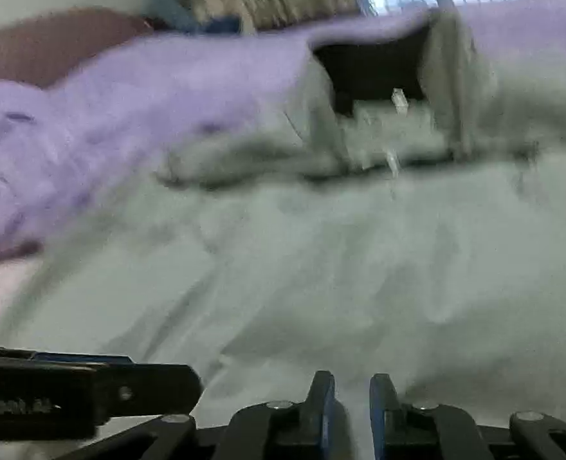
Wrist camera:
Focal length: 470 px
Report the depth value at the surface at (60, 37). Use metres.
1.576 metres
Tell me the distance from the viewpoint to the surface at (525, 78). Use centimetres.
31.9 centimetres
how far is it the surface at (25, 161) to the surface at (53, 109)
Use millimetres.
287 millimetres
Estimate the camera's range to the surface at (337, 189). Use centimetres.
34.2 centimetres
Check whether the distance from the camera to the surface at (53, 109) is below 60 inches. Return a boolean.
True
